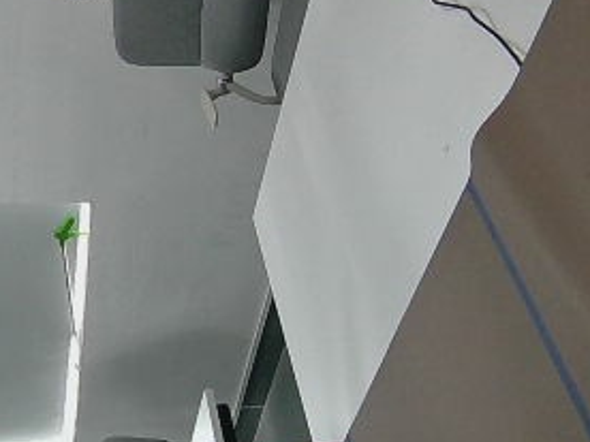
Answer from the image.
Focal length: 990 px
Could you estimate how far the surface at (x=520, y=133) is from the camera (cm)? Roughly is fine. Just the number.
77
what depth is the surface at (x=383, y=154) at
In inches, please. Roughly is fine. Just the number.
50
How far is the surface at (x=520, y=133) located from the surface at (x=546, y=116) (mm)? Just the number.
36
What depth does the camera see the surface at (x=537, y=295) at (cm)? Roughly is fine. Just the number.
75
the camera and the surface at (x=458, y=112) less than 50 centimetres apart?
no
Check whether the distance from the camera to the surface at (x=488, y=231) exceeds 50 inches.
no
